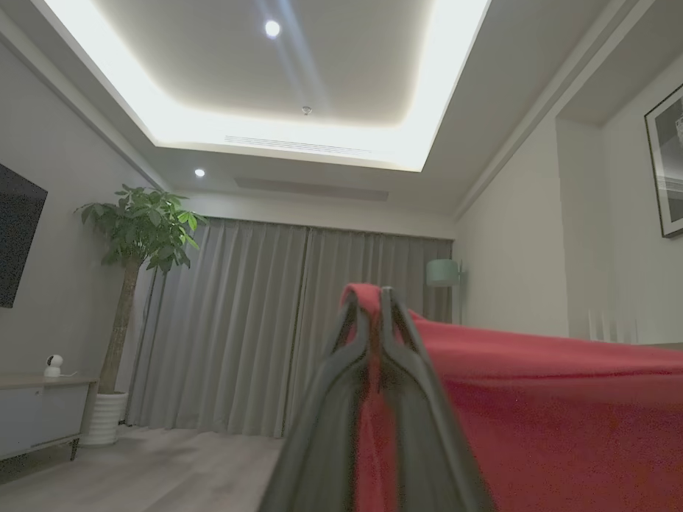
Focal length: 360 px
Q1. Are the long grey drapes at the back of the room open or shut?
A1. Shut

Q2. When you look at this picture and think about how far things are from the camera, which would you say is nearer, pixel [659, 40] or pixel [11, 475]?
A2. pixel [659, 40]

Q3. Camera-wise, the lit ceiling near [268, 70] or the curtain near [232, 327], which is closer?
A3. lit ceiling

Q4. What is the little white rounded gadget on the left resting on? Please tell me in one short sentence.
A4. It is resting on the low cabinet.

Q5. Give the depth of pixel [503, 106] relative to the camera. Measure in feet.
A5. 7.3

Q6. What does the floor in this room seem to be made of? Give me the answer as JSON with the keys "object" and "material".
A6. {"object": "floor", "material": "wood or wood-look planks"}

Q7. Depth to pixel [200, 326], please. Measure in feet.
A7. 11.6

